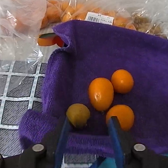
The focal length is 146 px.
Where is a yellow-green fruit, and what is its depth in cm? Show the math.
Location: (77, 114)
Edges: (72, 125), (82, 104)
Span in the image = √((82 − 72)² + (125 − 104)²) = 23 px
True span ≈ 2.5 cm
Depth = focal length × true span ÷ span in the image = 146 × 2.5 ÷ 23 = 15.9 cm
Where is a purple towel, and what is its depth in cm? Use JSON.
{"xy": [138, 60], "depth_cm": 25.3}
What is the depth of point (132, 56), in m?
0.26
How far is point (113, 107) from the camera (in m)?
0.16
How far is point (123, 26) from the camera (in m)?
0.28
